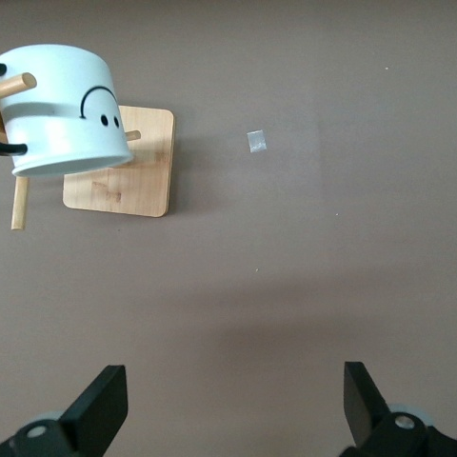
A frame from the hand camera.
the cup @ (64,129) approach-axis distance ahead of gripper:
122 mm
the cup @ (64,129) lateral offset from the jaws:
Left: 137 mm
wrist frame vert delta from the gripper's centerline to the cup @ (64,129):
Up: 130 mm
